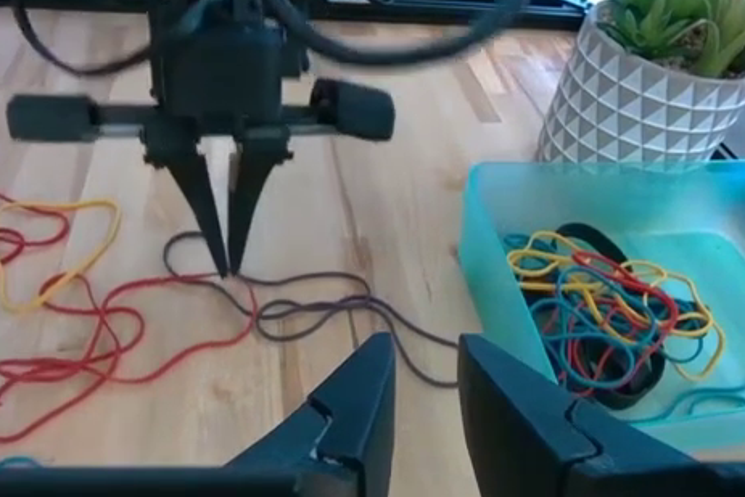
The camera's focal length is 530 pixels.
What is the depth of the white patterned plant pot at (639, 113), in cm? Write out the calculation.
True size ≈ 12.1 cm
Opposite edges: (562, 76), (723, 137)
Size in the image = √((723 − 562)² + (137 − 76)²) = 172 px
Distance = focal length × true size ÷ size in the image = 530 × 12.1 ÷ 172 = 37.3 cm
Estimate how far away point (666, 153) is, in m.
0.371
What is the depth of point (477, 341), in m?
0.100
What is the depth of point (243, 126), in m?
0.272
